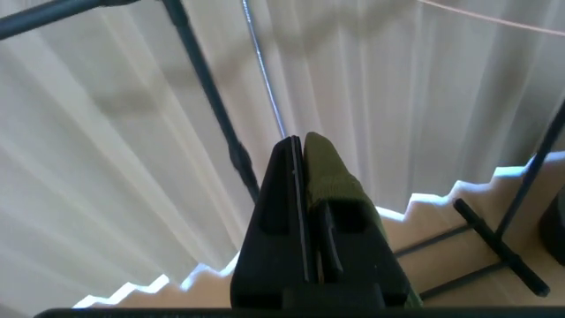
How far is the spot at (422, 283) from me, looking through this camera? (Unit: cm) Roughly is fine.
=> Approx. 102 centimeters.
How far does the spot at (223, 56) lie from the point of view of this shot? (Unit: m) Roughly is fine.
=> Approx. 0.65 meters.
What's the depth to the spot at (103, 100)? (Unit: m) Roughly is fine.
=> Approx. 0.63 meters.
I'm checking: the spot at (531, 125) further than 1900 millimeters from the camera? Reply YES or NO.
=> NO.
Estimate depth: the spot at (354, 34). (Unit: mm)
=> Approx. 669 millimeters.
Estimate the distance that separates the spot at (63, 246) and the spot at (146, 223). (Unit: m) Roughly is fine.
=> Approx. 0.28 meters.
